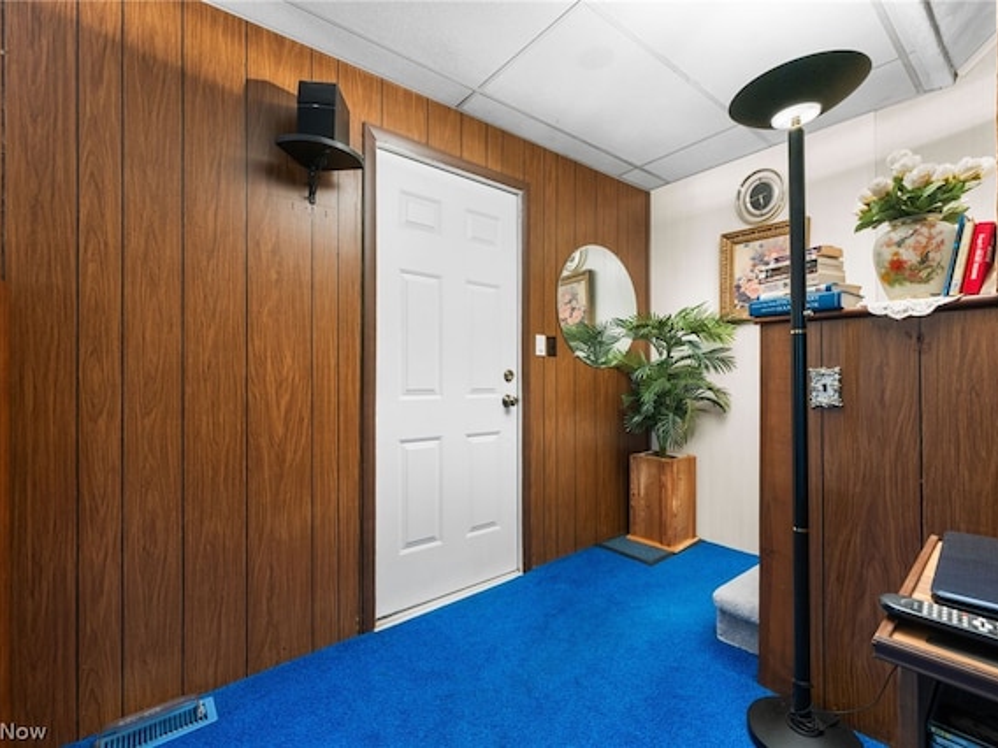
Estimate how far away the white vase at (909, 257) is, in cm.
131.7
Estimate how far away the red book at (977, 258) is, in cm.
125.0
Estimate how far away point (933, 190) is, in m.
1.298
